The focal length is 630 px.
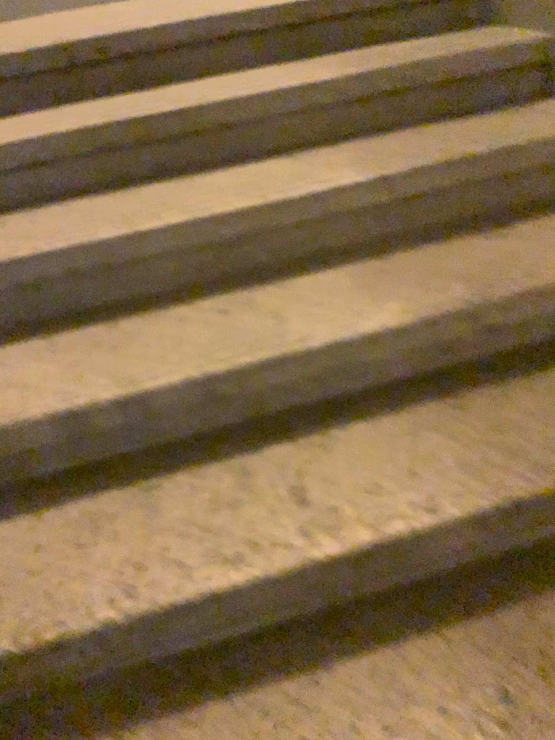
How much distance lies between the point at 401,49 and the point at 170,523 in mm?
1377

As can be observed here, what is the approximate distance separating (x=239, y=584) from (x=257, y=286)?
0.64 metres

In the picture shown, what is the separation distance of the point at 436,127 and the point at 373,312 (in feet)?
2.17

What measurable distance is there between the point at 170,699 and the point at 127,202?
100 cm

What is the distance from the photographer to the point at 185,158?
5.10 ft

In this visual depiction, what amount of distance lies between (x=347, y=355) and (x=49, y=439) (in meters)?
0.55

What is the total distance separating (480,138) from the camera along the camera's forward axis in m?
1.46

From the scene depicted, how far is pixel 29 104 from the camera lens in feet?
5.53

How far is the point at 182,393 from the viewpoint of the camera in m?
1.08

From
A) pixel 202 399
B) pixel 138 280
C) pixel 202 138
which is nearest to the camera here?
pixel 202 399

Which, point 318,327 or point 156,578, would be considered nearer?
point 156,578

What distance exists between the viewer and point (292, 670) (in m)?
0.91

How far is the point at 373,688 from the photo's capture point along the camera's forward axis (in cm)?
88

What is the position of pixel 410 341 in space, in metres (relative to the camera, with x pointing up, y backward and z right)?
(0.04, -1.20, 0.26)

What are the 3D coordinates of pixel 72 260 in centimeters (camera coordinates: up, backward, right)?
(21, -130, -42)

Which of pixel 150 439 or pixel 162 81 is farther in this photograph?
pixel 162 81

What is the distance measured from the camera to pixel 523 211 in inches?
57.1

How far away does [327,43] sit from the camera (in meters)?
1.83

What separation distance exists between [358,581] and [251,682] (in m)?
0.22

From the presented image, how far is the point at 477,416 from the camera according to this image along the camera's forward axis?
1.12 metres

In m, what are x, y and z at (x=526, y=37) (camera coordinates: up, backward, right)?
(0.84, -1.62, 0.65)

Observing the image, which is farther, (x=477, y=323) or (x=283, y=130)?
(x=283, y=130)

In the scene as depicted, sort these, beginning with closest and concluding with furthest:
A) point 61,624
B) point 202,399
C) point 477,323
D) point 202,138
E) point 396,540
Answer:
point 61,624 → point 396,540 → point 202,399 → point 477,323 → point 202,138
